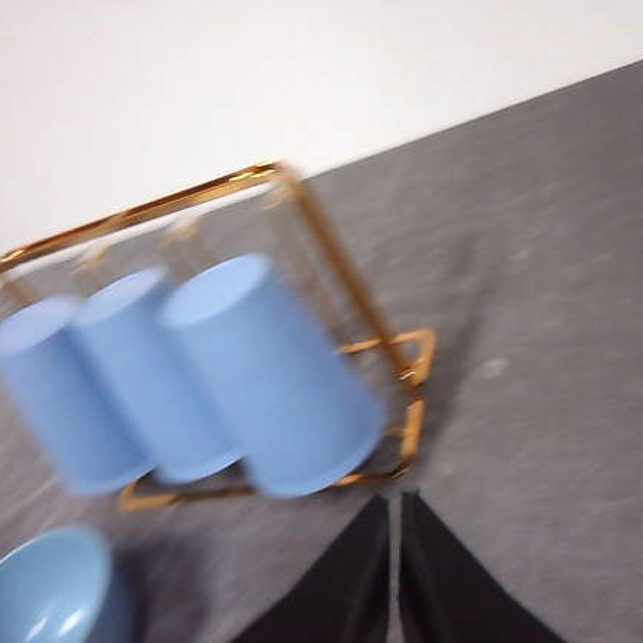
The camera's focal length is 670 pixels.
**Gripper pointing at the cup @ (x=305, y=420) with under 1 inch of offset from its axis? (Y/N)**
N

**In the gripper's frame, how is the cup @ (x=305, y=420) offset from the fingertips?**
left 4.3 cm, down 7.7 cm, forward 19.2 cm

